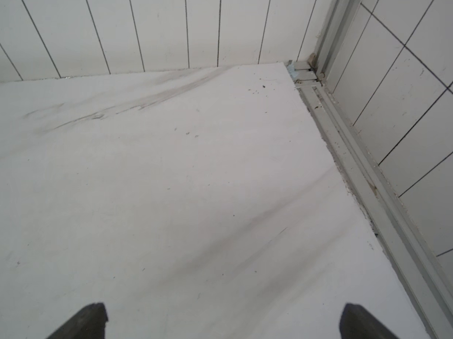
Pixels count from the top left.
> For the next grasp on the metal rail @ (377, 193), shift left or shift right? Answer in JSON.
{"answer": "right"}
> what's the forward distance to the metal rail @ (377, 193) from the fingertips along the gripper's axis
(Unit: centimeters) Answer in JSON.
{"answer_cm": 20.8}
